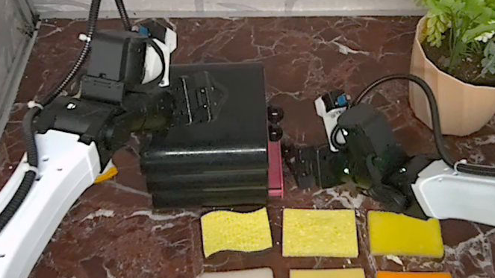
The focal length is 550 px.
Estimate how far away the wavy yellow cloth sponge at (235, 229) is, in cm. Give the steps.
Physical size: about 11.1 cm
Opposite edges: (201, 234), (269, 224)
Size in the image = sqrt((269 - 201)^2 + (234 - 224)^2) = 69 px
Depth = focal length * physical size / size in the image = 550 * 11.1 / 69 = 88.5 cm
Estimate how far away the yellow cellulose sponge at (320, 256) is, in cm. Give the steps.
Physical size: about 11.9 cm
Opposite edges: (282, 257), (357, 256)
Size in the image = sqrt((357 - 282)^2 + (257 - 256)^2) = 75 px
Depth = focal length * physical size / size in the image = 550 * 11.9 / 75 = 87.3 cm
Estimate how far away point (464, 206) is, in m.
0.614
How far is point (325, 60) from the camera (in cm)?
115.5
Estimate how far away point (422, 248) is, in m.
0.875
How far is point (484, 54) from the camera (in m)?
0.955
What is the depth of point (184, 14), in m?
1.253
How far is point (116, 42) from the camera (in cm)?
61.9
